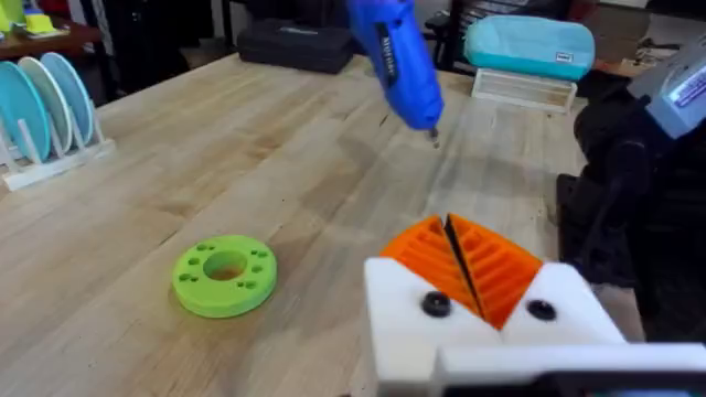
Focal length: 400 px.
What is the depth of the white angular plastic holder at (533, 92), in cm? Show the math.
True size ≈ 18.8 cm
Edge pixels: (475, 81), (573, 98)
Apparent size = sqrt((573 - 475)^2 + (98 - 81)^2) = 99 px
Distance = focal length * true size / apparent size = 400 * 18.8 / 99 = 76.0 cm
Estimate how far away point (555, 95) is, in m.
0.778
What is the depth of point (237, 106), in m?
0.697
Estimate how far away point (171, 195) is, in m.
0.476
